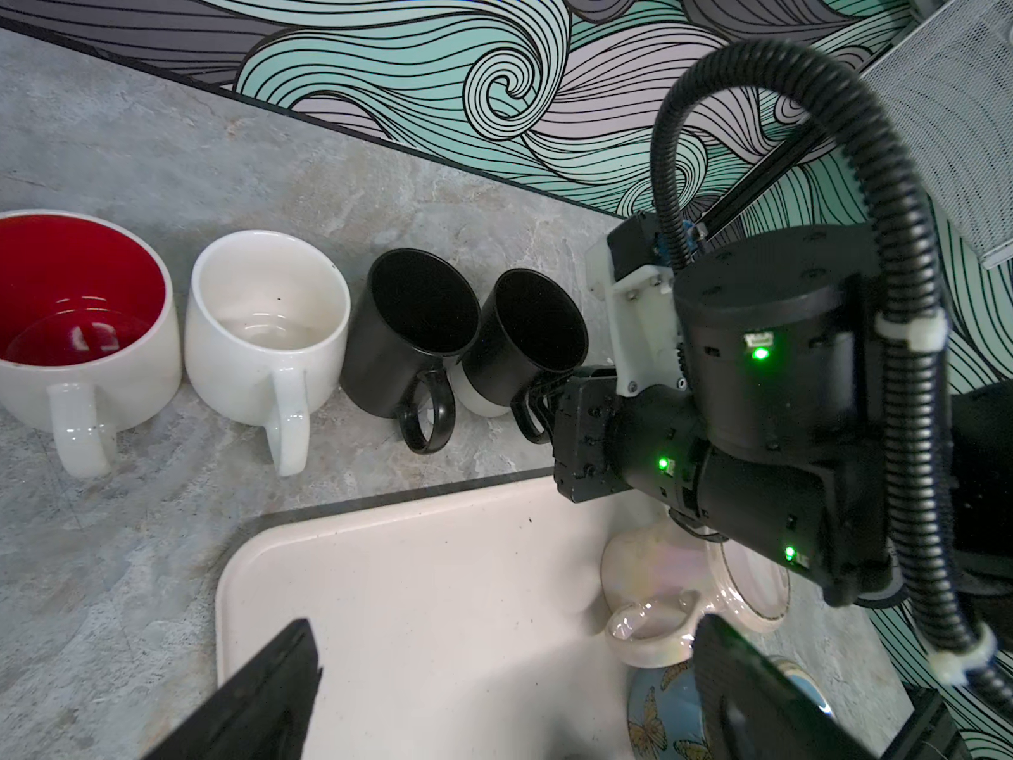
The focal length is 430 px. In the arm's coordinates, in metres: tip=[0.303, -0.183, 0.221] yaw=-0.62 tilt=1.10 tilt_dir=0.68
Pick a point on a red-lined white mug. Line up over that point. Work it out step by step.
Red-lined white mug: at (44, 310)
Going straight down, the gripper lands at: (330, 666)
Error right in the image ≈ -0.187 m
Error up in the image ≈ 0.155 m
Image right, in the arm's axes = (cos(yaw), sin(yaw)) = (cos(-0.62), sin(-0.62)) = (0.814, -0.581)
Image up, in the arm's axes = (-sin(yaw), cos(yaw)) = (0.581, 0.814)
Move = error right × image right + error up × image up = -0.187 × (0.814, -0.581) + 0.155 × (0.581, 0.814) = (-0.062, 0.235) m
Goal = tip + move = (0.303, -0.183) + (-0.062, 0.235) = (0.241, 0.052) m
Distance to move = √((-0.062)² + 0.235²) = 0.243 m
Lined up before the move (within 0.02 m)? 0.243 ≥ 0.02, so no
